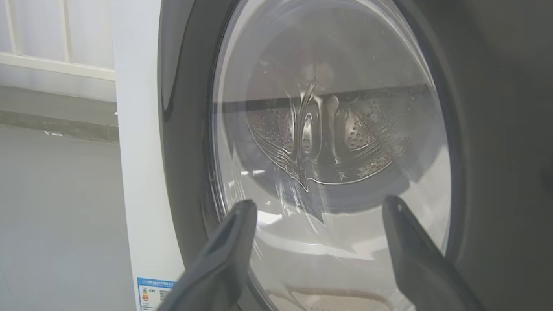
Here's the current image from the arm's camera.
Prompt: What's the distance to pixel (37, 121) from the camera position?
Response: 47.2 in

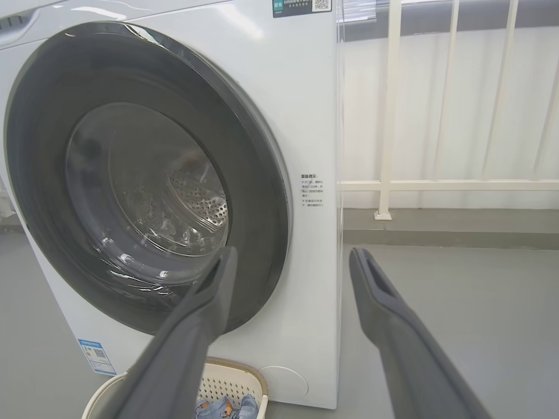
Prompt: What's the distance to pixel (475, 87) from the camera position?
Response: 39.7 in

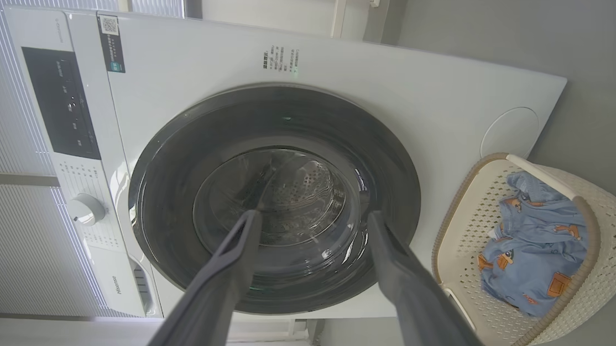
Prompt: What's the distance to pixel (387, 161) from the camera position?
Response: 15.7 in

